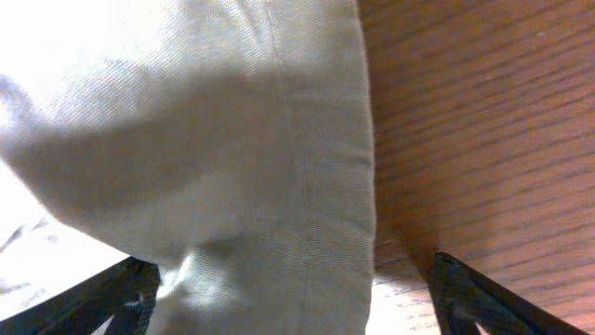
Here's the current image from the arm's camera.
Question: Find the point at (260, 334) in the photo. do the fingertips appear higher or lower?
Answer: higher

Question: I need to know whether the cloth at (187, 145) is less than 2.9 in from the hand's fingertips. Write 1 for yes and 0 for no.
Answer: 1

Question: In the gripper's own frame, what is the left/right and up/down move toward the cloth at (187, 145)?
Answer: left: 1.3 in; up: 1.5 in

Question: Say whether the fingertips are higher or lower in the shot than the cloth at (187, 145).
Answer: lower

